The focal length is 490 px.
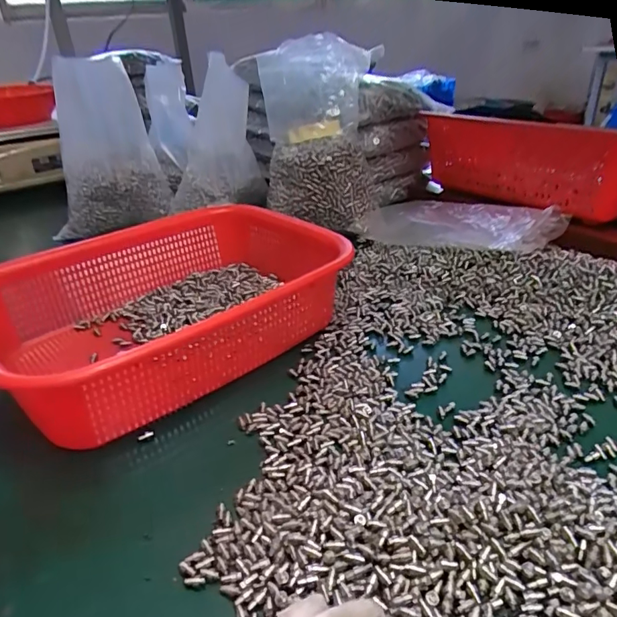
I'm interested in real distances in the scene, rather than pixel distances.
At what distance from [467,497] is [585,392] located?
141 mm

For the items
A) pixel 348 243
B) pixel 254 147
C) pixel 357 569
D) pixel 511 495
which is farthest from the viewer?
pixel 254 147

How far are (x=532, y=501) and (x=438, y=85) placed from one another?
2739mm

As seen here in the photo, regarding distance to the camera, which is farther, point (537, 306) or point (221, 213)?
point (221, 213)

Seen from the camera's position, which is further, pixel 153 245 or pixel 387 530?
pixel 153 245

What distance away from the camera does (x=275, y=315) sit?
375mm

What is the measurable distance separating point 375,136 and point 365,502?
504 mm

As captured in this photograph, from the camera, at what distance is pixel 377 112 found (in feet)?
2.127

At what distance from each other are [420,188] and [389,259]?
255mm

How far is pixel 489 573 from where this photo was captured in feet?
0.767

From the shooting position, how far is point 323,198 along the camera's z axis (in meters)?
0.581

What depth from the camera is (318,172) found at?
56.8 cm

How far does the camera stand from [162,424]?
1.142 feet

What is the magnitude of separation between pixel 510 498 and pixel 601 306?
0.233 m

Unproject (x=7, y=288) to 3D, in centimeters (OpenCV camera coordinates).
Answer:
(-25.5, -1.7, 41.7)

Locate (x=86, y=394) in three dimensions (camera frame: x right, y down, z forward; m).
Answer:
(-0.133, 0.052, 0.295)

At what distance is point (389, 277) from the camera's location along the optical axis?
50.8 cm

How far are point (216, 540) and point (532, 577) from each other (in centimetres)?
15.6

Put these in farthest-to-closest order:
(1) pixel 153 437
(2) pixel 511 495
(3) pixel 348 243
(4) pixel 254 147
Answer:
(4) pixel 254 147 > (3) pixel 348 243 > (1) pixel 153 437 > (2) pixel 511 495

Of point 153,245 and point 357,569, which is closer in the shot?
point 357,569

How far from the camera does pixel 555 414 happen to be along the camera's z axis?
327 millimetres

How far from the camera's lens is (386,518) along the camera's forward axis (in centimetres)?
25.4

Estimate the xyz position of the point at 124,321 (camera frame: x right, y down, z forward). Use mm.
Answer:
(-175, 12, 468)
